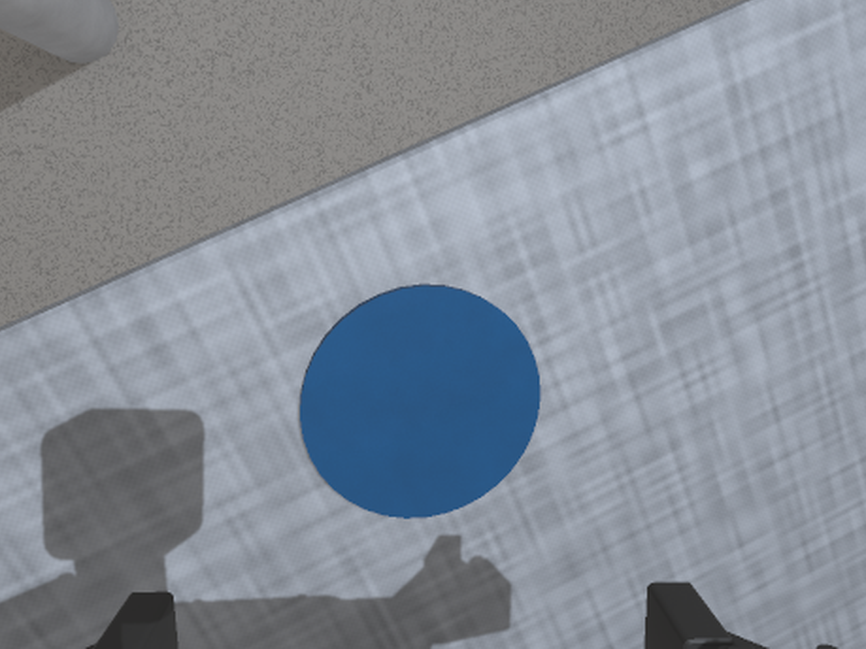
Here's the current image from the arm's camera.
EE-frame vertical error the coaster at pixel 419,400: 1.0 cm up
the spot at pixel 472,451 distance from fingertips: 12.5 cm
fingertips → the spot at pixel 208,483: 13.2 cm
